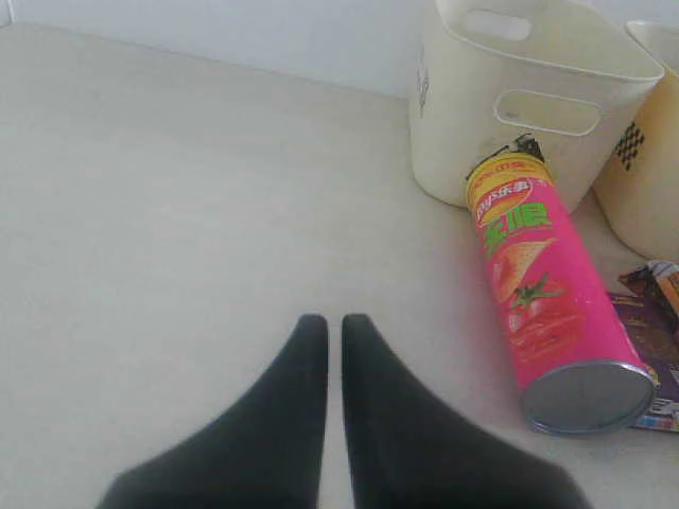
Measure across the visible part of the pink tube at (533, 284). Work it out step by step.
Physical span ≈ 21.7 cm
Opposite edges: (474, 166), (605, 429)
Span in pixels = √((605 − 474)² + (429 − 166)²) = 294 px
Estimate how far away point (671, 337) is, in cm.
35.9
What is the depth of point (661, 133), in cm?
43.6
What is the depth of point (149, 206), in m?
0.409
